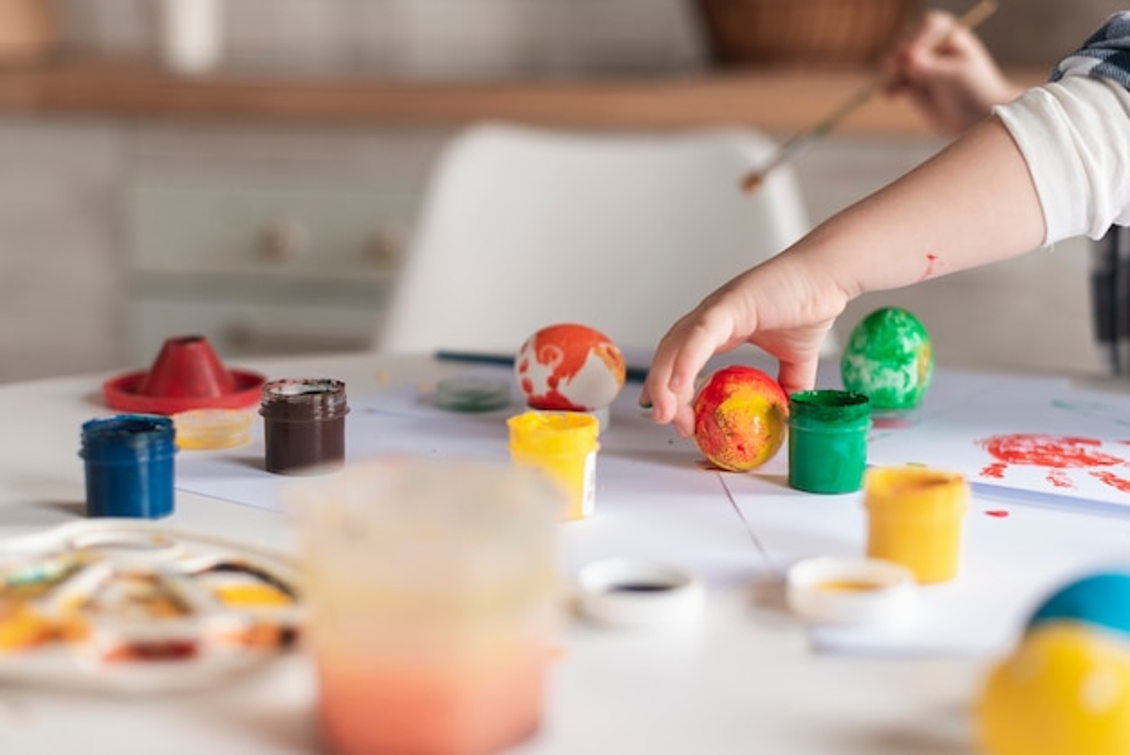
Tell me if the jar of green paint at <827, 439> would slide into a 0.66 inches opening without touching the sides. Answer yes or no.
No
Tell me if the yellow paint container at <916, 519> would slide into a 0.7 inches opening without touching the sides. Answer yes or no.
No
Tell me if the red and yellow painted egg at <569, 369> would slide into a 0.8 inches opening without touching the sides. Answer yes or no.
No
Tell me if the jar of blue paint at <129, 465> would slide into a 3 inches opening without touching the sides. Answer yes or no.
Yes
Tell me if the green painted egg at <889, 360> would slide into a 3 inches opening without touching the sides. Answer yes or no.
Yes
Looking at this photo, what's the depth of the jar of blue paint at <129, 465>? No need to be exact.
Approx. 83 centimetres
